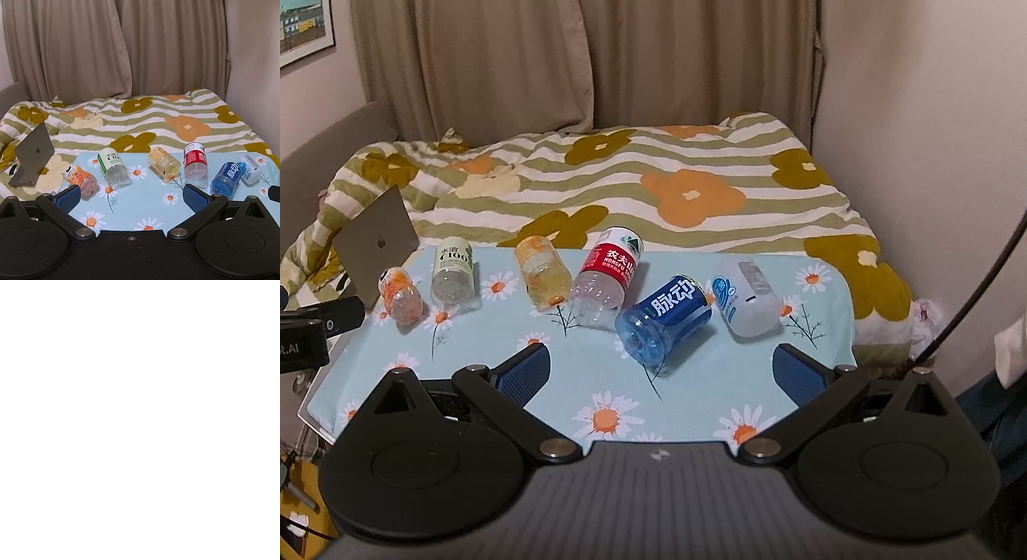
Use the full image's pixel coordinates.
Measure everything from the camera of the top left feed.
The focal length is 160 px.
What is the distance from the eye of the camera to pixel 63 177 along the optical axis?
696mm

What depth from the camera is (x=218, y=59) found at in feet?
4.21

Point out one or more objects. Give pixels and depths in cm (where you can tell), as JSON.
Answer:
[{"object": "striped flower quilt", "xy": [156, 121], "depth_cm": 97.1}, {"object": "open laptop", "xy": [32, 155], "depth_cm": 65.3}, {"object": "light blue daisy-print table", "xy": [152, 207], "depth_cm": 35.5}, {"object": "wall", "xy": [275, 75]}]

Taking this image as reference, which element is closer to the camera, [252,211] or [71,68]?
[252,211]

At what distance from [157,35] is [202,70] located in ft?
1.88

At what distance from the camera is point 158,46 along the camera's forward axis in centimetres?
128.7

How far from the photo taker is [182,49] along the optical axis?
132.5 cm

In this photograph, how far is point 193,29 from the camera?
3.852 ft

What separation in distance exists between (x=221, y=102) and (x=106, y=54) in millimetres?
1060

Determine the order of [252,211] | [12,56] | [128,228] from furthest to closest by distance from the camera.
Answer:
[12,56] > [128,228] > [252,211]

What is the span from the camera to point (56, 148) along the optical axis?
0.91m

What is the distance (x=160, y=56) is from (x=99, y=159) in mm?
1272

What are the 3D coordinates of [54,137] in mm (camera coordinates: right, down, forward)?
(-583, -25, 998)

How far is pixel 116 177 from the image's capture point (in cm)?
40.5

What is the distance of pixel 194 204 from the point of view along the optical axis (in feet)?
0.38

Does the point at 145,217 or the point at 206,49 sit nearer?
the point at 145,217

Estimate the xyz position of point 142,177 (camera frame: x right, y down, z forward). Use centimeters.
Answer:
(0.7, 10.2, 43.6)

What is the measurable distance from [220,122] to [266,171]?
636 mm
